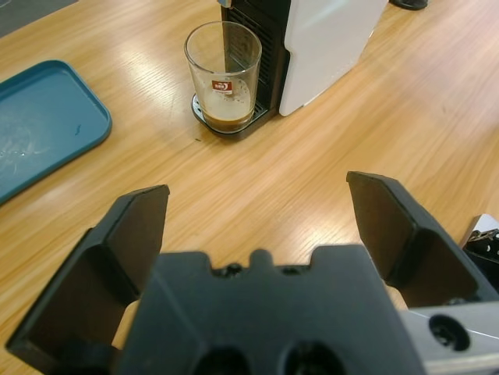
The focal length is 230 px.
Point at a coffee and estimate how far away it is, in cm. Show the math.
Pixel: (228, 112)
Endpoints: (203, 112), (251, 101)
Size in the image = √((251 - 203)² + (112 - 101)²) = 49 px
True size ≈ 5.5 cm
Depth = focal length × true size / size in the image = 230 × 5.5 / 49 = 25.8 cm
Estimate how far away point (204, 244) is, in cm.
25.7
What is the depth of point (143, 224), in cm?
9.4
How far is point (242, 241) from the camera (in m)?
0.262
